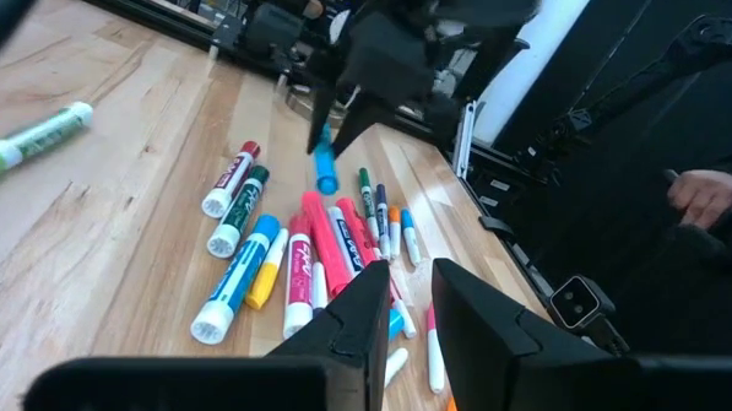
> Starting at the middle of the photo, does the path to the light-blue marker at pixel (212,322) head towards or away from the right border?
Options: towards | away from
away from
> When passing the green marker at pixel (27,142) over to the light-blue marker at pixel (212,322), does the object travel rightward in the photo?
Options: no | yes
yes
